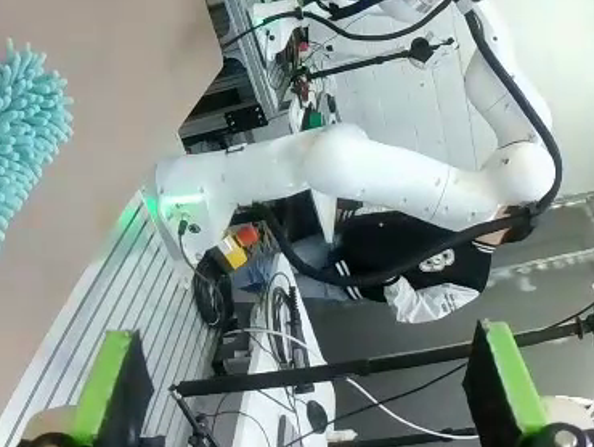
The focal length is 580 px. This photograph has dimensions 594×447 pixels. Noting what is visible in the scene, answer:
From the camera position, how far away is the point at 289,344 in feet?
4.34

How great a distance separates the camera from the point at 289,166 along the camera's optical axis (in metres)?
1.03

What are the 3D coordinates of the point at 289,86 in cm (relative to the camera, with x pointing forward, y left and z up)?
(237.7, 3.0, 56.9)

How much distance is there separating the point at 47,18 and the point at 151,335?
0.56 meters

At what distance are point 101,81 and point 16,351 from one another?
35.3cm

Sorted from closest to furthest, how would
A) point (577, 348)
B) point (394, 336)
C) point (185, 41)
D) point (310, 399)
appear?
point (185, 41)
point (310, 399)
point (577, 348)
point (394, 336)

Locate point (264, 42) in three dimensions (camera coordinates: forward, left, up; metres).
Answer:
(2.031, 0.119, 0.649)

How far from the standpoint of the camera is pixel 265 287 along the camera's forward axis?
1.33m

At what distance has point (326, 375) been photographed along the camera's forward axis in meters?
0.76

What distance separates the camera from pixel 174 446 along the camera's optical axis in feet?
3.02

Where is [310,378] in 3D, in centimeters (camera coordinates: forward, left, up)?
(76.4, -1.8, -20.8)

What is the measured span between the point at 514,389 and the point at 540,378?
134.90 inches

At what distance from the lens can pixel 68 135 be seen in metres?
0.55

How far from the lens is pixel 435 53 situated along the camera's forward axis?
251.6 centimetres

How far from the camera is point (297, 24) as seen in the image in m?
2.23

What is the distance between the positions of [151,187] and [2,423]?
1.817ft

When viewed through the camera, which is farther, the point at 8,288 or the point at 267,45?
the point at 267,45

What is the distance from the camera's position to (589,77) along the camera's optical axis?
3.62 metres

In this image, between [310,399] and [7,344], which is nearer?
[7,344]

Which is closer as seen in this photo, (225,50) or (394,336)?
(225,50)

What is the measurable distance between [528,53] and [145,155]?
11.490ft

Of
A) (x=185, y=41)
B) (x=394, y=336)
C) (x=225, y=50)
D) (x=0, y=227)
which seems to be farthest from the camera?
(x=394, y=336)

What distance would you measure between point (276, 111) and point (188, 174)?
119.3 cm
